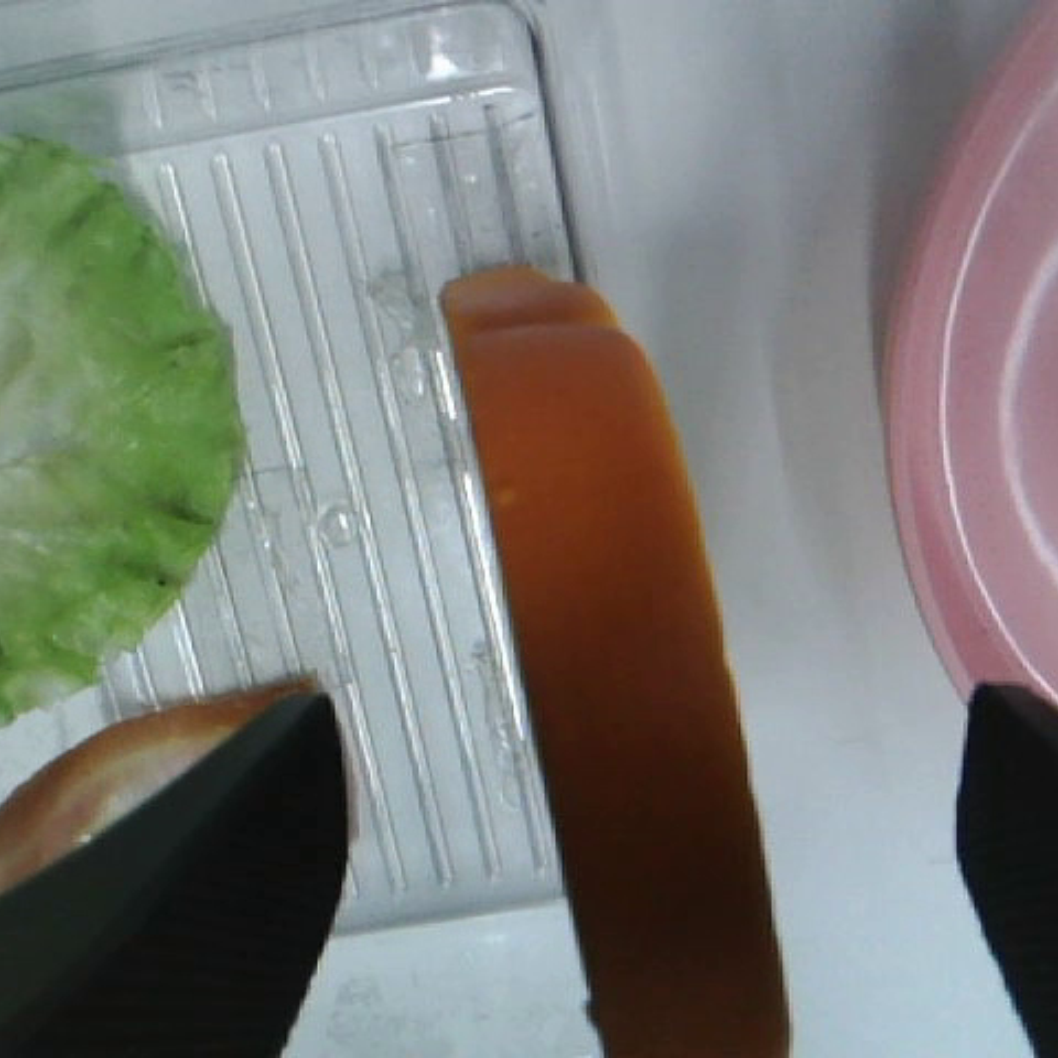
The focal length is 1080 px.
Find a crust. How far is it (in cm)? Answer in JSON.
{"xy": [633, 728], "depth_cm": 9.4}
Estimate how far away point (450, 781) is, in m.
0.242
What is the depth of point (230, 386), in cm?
22.4
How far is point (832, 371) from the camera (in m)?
0.224
